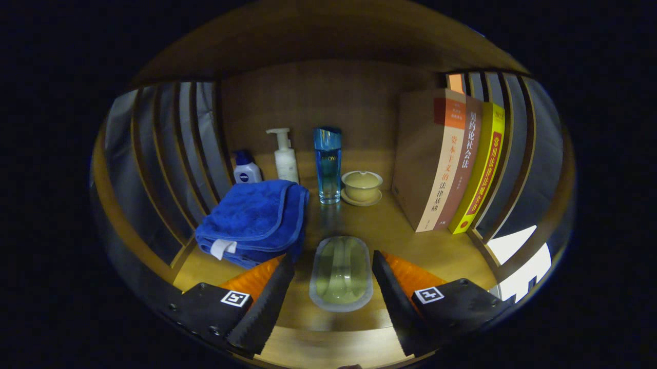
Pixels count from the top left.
[INFO] depth of pixel (211,280) (cm): 18.1
[INFO] range to the folded blue towel at (255,218) (cm): 23.1
[INFO] pixel (458,254) range from camera (cm): 22.1
[INFO] depth of the saucer at (364,203) (cm): 35.8
[INFO] the small blue-capped bottle at (246,169) depth estimate (cm): 35.6
[INFO] depth offset pixel (401,168) relative to pixel (423,97) (cm): 15.2
